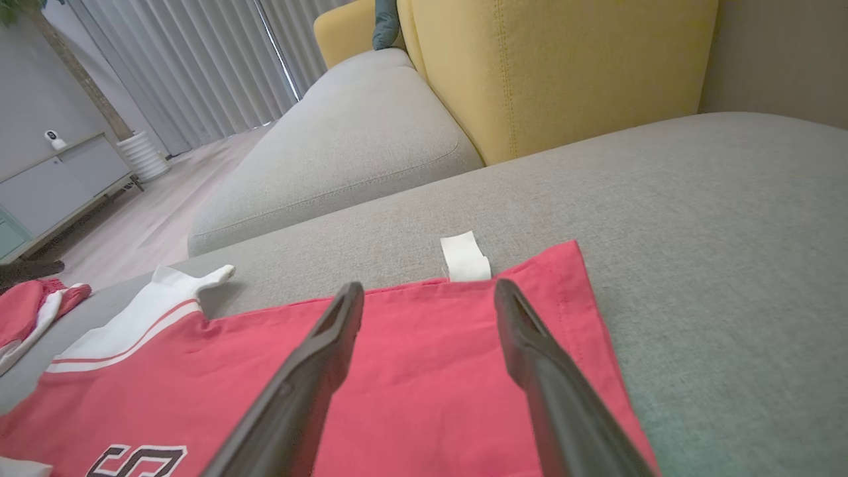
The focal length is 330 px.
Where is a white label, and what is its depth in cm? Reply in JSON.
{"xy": [466, 258], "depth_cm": 22.4}
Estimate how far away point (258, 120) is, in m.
3.401
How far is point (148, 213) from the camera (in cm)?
202.1
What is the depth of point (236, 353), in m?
0.215
